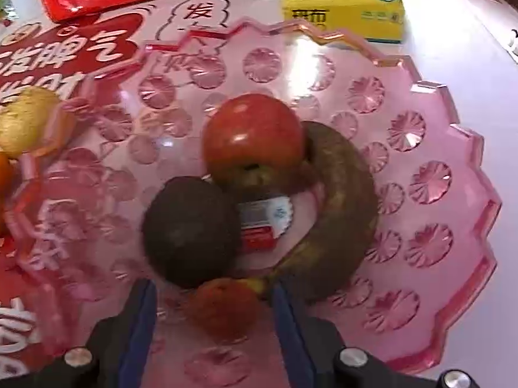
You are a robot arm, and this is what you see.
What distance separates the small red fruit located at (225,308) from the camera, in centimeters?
16.0 centimeters.
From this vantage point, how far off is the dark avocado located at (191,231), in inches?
7.1 inches.
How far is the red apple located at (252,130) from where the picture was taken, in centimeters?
20.3 centimeters.
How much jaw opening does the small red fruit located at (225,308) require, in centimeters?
3.1 centimeters.
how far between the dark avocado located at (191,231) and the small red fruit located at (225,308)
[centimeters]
4.2 centimeters.
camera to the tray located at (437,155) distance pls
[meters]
0.187 meters.
